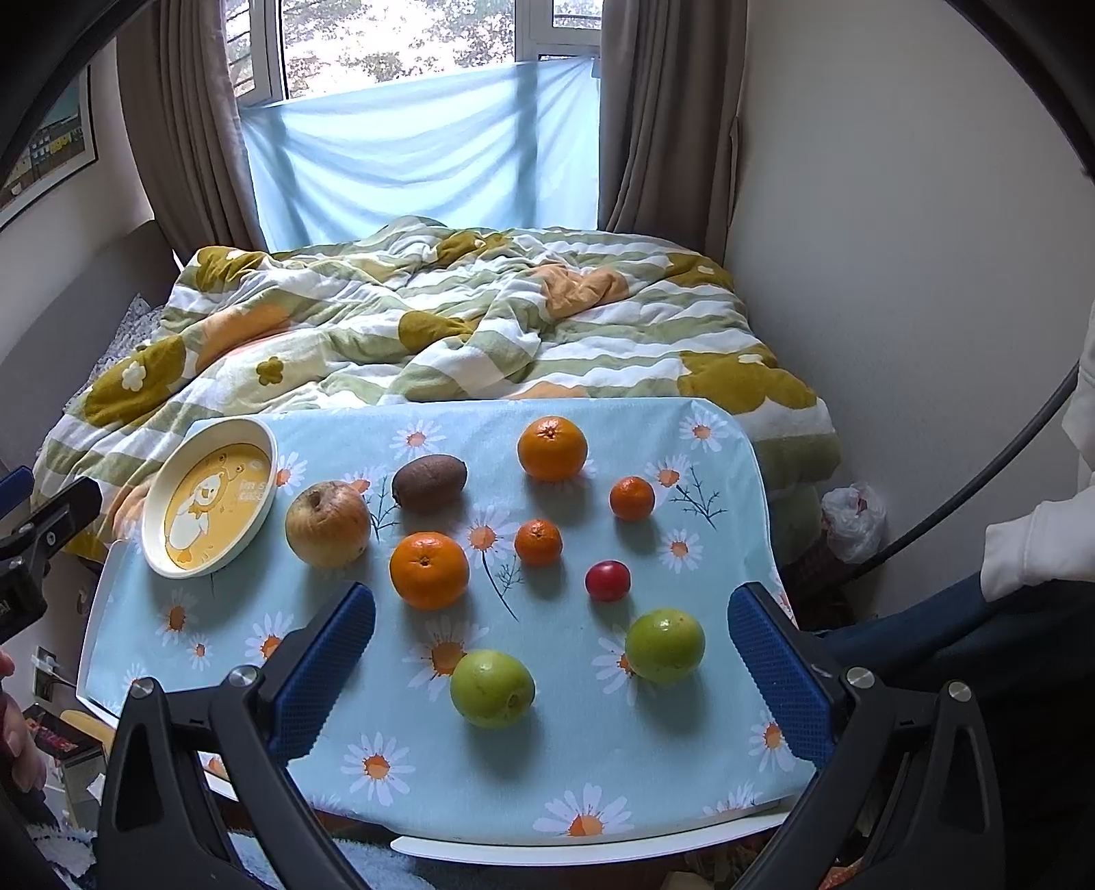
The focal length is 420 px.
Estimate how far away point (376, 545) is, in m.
0.334
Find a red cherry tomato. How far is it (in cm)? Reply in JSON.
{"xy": [608, 580], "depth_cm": 29.5}
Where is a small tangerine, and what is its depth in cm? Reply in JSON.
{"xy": [632, 498], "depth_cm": 33.3}
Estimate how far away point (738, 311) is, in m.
0.864
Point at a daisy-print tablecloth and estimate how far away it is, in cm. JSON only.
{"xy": [603, 774], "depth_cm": 22.5}
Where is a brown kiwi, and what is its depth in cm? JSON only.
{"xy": [430, 483], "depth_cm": 33.5}
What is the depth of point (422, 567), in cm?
27.7
